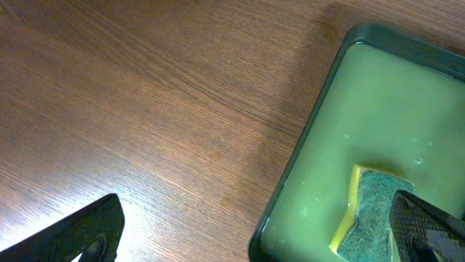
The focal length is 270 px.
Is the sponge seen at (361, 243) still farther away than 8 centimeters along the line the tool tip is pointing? Yes
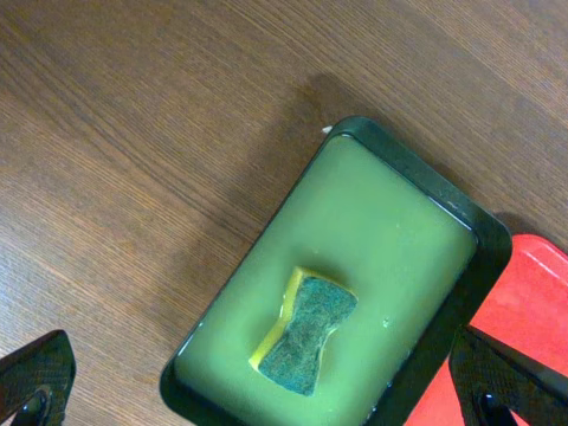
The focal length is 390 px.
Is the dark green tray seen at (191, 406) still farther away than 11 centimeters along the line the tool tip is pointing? Yes
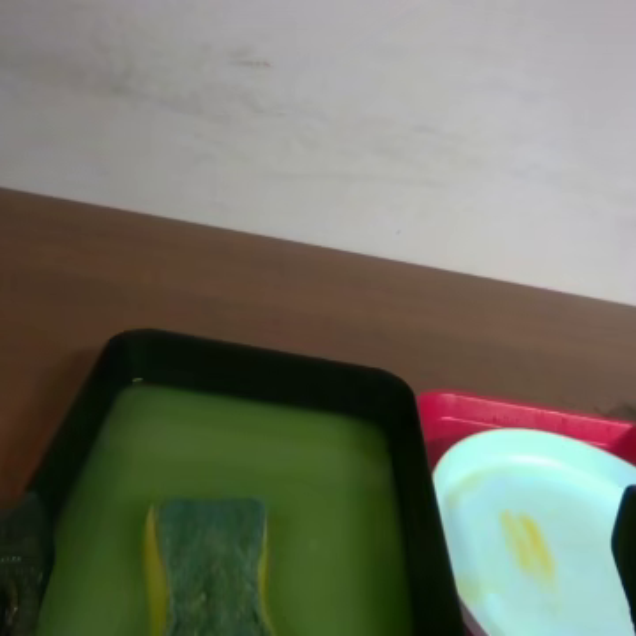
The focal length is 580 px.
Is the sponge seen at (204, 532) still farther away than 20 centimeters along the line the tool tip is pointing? No
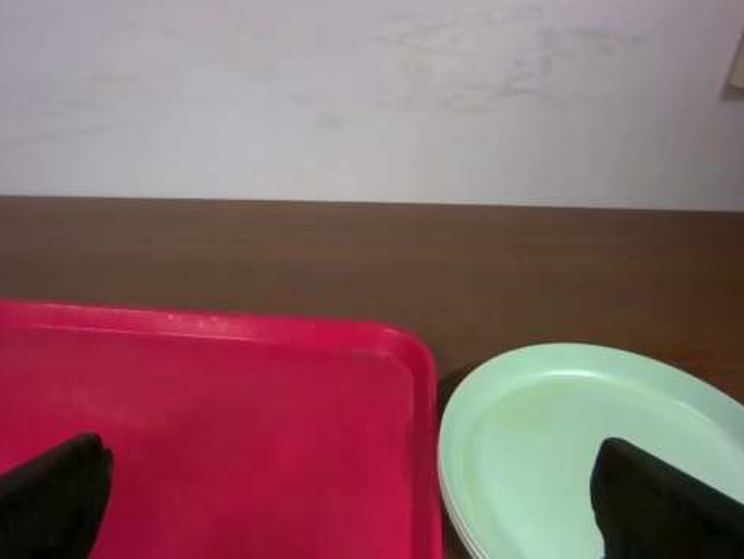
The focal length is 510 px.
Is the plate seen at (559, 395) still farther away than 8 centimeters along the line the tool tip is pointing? Yes
